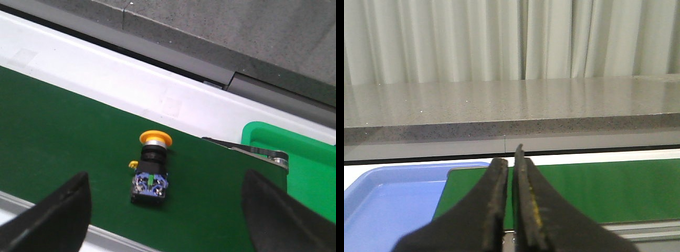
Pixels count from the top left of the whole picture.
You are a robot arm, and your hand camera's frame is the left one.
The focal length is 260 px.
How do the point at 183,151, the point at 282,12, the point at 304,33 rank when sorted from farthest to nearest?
the point at 282,12, the point at 304,33, the point at 183,151

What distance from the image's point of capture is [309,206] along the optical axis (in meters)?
0.073

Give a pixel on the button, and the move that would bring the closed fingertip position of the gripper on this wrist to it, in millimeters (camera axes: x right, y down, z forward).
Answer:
(151,168), offset (-19, 19, 157)

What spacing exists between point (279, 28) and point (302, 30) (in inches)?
2.04

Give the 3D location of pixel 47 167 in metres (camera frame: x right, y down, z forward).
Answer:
(-0.126, 0.051, 0.279)

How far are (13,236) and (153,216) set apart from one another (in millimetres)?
209

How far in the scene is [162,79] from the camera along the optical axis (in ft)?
1.617

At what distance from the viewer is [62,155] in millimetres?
290

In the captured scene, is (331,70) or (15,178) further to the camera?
(331,70)

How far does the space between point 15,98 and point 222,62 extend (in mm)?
327

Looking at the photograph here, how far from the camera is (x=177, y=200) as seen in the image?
28.4 cm

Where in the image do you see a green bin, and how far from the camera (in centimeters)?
[293,162], 42.9 centimeters

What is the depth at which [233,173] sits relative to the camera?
1.043 ft

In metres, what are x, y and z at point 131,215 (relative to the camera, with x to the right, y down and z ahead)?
(-0.036, 0.098, 0.266)

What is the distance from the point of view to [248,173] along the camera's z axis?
0.378ft

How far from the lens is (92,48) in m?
0.502

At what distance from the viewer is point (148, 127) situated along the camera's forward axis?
0.335m

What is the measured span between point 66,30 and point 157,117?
0.264 m

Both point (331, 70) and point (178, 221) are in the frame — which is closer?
point (178, 221)
